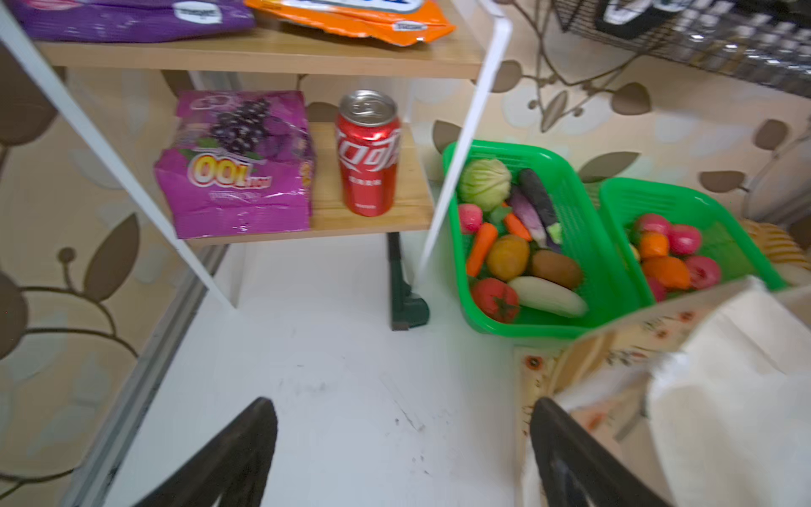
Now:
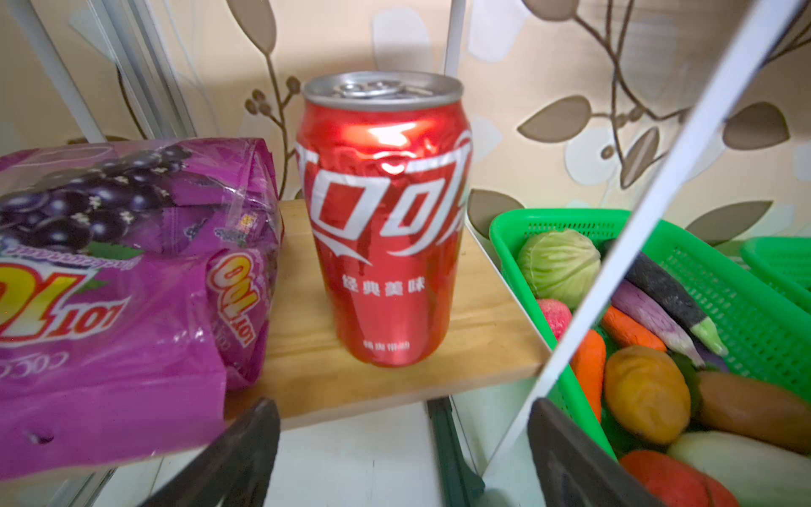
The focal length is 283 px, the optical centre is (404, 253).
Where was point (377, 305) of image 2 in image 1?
[361, 188]
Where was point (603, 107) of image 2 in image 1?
[530, 71]
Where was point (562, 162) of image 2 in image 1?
[501, 107]
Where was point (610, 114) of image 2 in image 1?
[535, 77]
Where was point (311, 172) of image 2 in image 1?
[341, 139]
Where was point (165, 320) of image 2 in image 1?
[286, 186]
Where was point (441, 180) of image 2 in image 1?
[385, 148]
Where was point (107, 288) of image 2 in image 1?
[258, 171]
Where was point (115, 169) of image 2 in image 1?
[243, 114]
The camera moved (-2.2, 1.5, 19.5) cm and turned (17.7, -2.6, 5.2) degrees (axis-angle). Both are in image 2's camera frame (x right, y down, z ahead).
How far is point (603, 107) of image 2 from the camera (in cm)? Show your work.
Same point in image 1: (530, 71)
Lens distortion: small, but non-square pixels can throw off triangulation
Depth by eye ~ 33.7 cm
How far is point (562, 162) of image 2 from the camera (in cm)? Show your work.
Same point in image 1: (501, 107)
Lens distortion: small, but non-square pixels can throw off triangulation
Depth by eye ~ 37.4 cm
